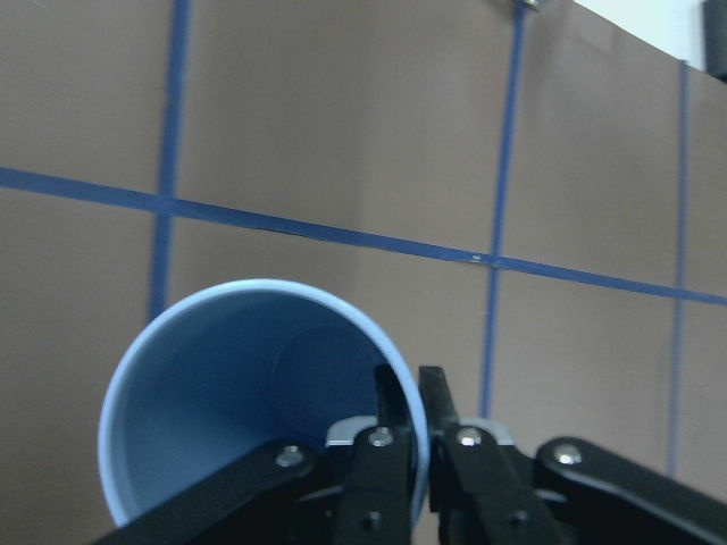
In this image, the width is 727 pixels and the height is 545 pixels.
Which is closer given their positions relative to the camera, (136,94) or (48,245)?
(48,245)

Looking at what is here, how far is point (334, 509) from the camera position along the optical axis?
8.3cm

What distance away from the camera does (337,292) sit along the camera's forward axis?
1.152ft

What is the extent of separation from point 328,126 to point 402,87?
0.069 meters

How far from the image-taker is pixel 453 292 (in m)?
0.405

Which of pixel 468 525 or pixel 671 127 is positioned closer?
pixel 468 525

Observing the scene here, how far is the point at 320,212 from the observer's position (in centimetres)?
34.4

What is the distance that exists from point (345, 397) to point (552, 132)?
1.104 ft

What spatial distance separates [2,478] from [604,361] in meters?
0.473

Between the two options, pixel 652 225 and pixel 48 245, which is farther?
pixel 652 225

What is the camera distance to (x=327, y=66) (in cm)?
34.5

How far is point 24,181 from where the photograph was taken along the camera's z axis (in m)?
0.258

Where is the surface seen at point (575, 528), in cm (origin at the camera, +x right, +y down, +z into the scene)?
(3.9, 5.0, 10.2)

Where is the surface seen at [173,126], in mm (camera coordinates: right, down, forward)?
(-111, -80, 295)

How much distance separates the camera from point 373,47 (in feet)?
1.191

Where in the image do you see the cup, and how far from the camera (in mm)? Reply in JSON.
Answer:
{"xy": [228, 397], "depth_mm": 191}

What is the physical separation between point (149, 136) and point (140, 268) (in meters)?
0.072

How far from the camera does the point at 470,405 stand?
0.416 m
